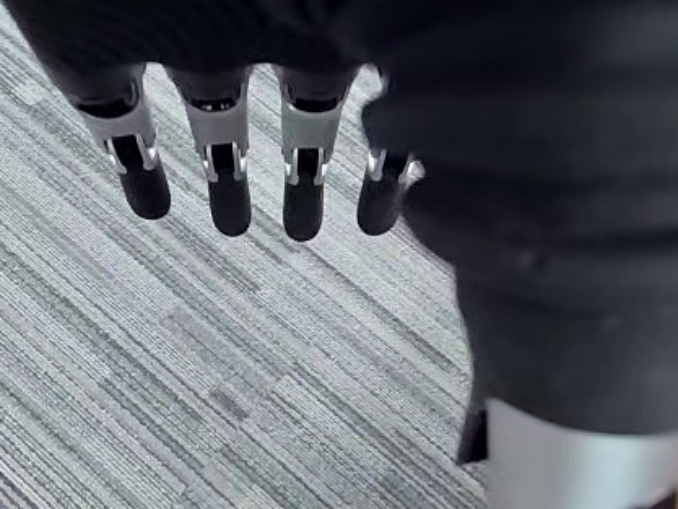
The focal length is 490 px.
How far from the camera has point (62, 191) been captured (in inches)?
22.06

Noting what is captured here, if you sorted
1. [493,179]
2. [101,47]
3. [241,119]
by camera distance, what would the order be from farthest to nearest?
1. [241,119]
2. [101,47]
3. [493,179]

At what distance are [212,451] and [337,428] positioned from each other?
136 mm

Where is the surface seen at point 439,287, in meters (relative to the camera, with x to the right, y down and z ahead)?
(0.128, 0.044, 0.653)

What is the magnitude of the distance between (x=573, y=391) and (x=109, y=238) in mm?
572

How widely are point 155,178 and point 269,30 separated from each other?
0.099m

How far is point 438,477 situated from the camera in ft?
1.712

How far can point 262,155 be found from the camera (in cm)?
67.9

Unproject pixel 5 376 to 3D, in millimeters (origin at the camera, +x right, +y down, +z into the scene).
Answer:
(-326, 117, 440)

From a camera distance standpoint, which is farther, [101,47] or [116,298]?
[116,298]

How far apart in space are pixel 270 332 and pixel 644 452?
511 mm

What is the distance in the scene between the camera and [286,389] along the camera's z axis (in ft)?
1.709

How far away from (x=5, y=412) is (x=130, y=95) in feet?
1.476

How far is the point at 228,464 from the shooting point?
1.520ft

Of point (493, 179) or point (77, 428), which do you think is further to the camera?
point (77, 428)

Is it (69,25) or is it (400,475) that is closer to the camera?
(69,25)

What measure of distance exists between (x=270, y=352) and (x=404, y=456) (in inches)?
7.26

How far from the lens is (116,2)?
2.63 inches

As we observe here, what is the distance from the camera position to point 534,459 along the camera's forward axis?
6.1 centimetres

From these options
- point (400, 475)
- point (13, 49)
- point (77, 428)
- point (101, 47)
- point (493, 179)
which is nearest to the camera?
point (493, 179)

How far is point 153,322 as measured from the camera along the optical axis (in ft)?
1.686

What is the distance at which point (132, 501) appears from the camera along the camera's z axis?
1.375 ft

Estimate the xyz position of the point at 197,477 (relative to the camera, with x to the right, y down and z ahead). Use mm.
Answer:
(-138, 217, 448)
